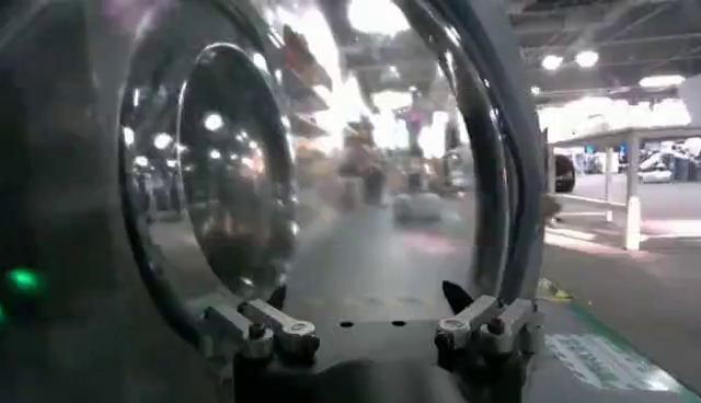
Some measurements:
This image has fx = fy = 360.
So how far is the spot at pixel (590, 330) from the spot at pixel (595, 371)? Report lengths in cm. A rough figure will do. Estimated: 30 cm.
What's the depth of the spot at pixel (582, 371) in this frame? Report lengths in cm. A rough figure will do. Somewhere near 101 cm.
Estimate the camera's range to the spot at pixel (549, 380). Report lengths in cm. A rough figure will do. About 97 cm from the camera.
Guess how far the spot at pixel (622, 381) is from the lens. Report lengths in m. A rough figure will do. Close to 0.94 m.
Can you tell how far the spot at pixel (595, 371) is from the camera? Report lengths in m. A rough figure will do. The spot at pixel (595, 371) sits about 1.00 m away.
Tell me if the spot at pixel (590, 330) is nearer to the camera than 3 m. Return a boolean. True
